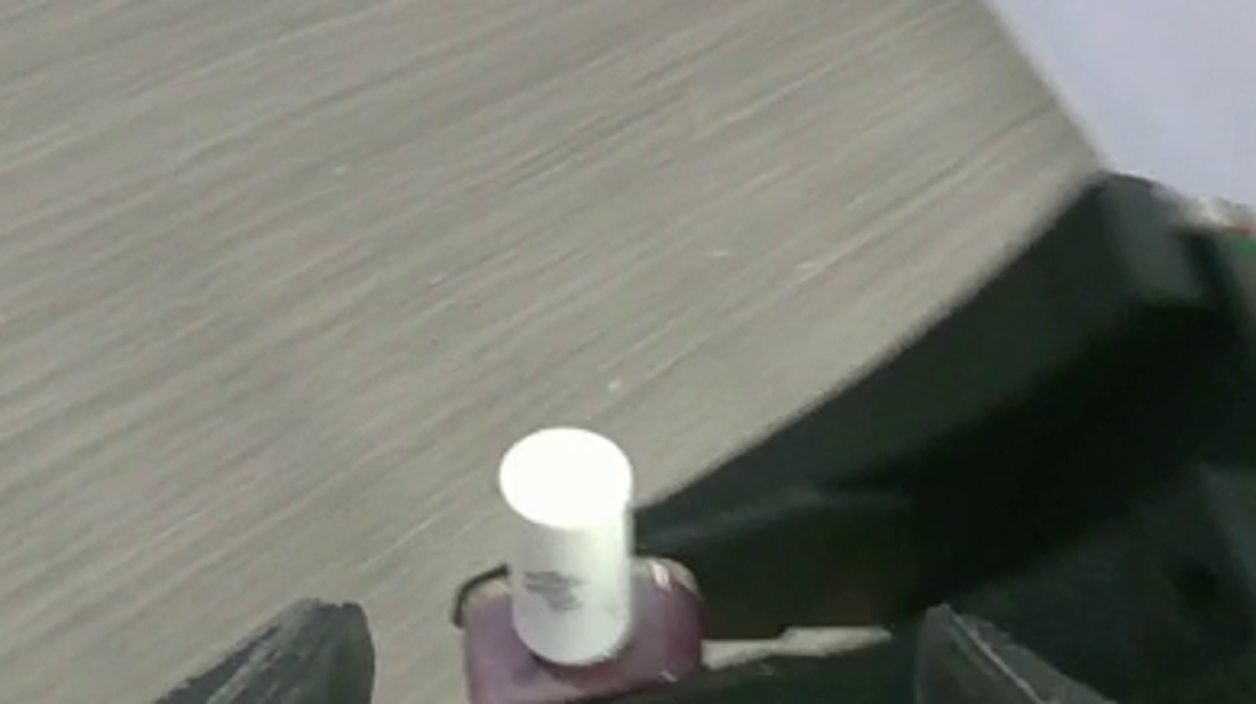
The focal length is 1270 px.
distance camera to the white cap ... 6in
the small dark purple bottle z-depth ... 7in
